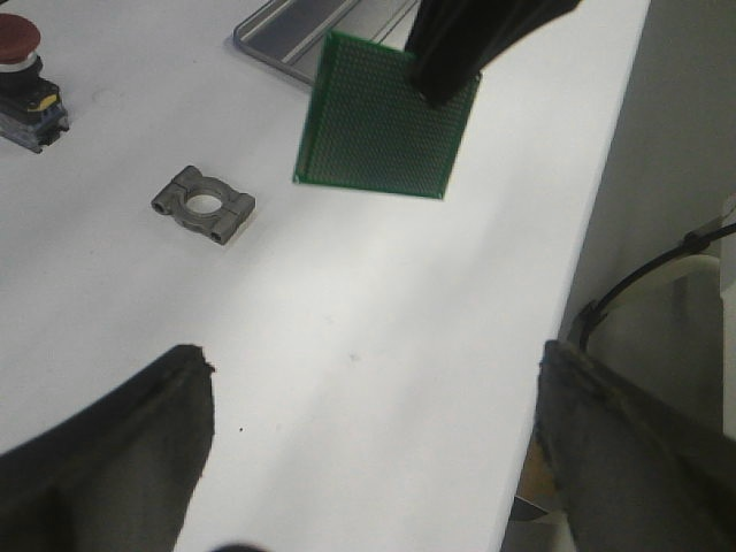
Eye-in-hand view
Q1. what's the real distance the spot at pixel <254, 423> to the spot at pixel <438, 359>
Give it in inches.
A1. That's roughly 4.5 inches.

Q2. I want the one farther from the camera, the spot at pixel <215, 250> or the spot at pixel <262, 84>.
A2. The spot at pixel <262, 84>.

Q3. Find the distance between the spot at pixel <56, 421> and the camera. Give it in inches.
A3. Somewhere near 11.1 inches.

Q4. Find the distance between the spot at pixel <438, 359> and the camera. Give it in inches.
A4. It's roughly 13.5 inches from the lens.

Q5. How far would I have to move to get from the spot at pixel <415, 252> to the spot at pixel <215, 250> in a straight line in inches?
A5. 5.2 inches

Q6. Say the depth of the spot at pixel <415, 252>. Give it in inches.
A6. Estimated at 15.3 inches.

